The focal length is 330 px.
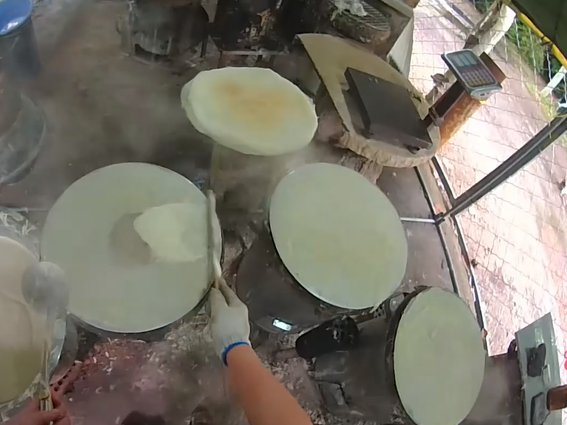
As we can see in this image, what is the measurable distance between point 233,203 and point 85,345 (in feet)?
2.882

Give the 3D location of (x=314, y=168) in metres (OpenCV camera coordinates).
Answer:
(0.081, -0.113, 0.857)

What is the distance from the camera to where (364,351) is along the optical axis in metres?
0.869

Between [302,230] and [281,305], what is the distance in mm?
391

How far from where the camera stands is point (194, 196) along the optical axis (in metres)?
0.732

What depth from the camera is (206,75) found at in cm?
95.1

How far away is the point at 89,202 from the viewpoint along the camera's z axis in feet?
2.057

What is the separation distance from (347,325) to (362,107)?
0.754 m

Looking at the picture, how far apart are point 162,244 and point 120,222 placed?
0.104 m

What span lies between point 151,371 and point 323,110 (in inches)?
56.26

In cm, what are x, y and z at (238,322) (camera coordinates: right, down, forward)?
(-7.4, 18.5, 53.7)

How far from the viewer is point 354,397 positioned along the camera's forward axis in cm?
86.3

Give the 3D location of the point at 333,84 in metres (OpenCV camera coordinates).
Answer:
(0.229, -0.537, 1.329)

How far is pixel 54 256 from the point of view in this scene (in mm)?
564

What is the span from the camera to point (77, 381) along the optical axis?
1035 mm

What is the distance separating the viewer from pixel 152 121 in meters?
1.957

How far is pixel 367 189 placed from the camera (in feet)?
2.803
